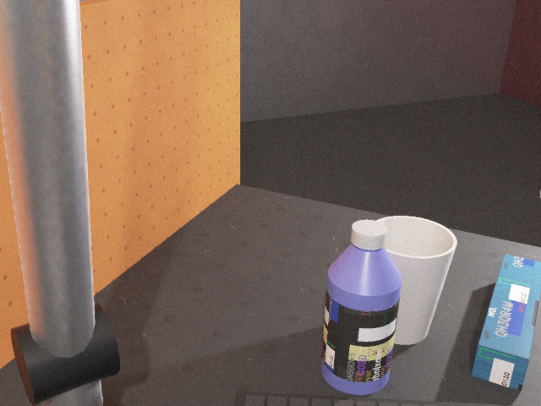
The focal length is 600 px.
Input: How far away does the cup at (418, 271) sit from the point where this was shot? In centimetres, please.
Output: 56.7 centimetres
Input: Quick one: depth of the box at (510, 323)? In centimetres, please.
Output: 59.0 centimetres
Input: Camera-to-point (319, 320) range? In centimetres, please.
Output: 65.2 centimetres
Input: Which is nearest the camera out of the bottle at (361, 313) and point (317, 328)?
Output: the bottle at (361, 313)
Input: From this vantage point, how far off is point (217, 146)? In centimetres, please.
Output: 88.8 centimetres
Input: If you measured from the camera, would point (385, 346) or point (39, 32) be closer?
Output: point (39, 32)
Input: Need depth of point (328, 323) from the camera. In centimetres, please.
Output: 54.2 centimetres
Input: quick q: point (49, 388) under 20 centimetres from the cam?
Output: no
